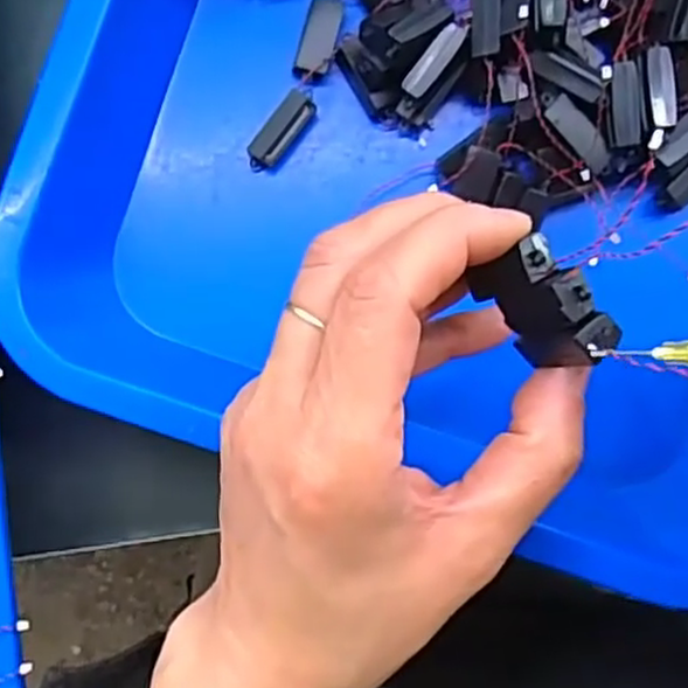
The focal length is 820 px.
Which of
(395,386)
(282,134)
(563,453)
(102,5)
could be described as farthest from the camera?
(282,134)

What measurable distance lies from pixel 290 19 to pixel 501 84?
80 mm

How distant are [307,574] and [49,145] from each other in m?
0.15

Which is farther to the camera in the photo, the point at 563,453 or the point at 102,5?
the point at 102,5

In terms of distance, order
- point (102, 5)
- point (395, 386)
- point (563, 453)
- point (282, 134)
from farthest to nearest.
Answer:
point (282, 134), point (102, 5), point (563, 453), point (395, 386)

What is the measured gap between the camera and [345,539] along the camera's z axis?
0.19m

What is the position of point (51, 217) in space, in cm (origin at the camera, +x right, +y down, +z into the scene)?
(-9.3, -4.0, 25.5)

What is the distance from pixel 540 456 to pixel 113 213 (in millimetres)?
169

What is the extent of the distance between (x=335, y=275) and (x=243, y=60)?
136 millimetres

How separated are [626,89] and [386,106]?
7.9 cm

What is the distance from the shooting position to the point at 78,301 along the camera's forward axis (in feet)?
0.89

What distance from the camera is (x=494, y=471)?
0.21 meters

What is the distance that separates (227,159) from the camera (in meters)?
0.29

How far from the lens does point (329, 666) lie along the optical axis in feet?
0.69

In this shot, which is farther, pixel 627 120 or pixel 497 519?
pixel 627 120

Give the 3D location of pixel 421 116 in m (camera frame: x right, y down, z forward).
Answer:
(0.027, -0.080, 0.287)

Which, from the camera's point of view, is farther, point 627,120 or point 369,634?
point 627,120

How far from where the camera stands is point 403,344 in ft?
0.60

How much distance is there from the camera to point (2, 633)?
247 millimetres

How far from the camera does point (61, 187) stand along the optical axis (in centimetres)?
25.6

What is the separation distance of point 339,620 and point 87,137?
0.17m

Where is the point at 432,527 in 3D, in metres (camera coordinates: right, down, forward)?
(0.021, 0.044, 0.202)

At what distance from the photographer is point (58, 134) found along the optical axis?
251 mm
